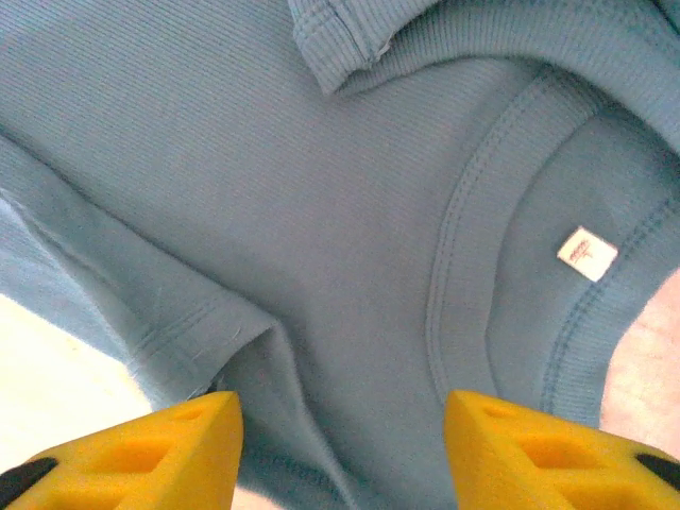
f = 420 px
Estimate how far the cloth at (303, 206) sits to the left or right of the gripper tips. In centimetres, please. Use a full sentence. The side offset from the fingertips to the cloth works out to 1.3cm to the left.
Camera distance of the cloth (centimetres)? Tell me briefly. The cloth is at a depth of 14.3cm.
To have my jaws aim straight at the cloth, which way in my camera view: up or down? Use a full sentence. To face the cloth head-on, the arm should shift in its camera frame up.
